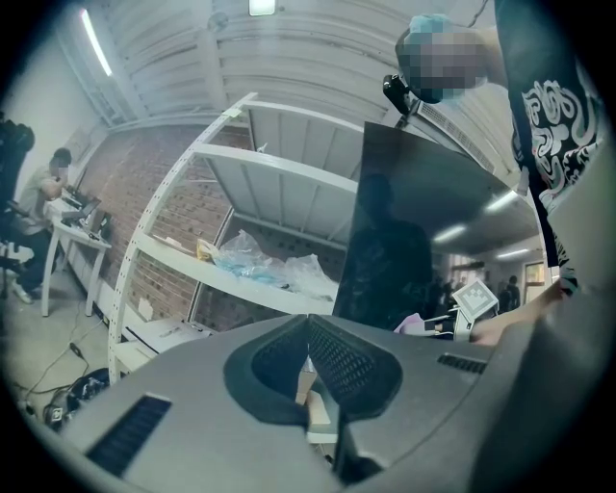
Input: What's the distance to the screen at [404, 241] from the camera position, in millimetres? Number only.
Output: 351
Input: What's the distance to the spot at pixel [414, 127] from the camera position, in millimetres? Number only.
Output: 1015
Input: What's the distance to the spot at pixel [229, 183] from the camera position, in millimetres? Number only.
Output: 727
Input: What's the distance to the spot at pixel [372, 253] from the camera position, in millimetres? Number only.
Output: 348
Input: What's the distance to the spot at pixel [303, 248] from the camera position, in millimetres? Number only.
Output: 1115
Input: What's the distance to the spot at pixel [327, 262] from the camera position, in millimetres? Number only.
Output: 1114
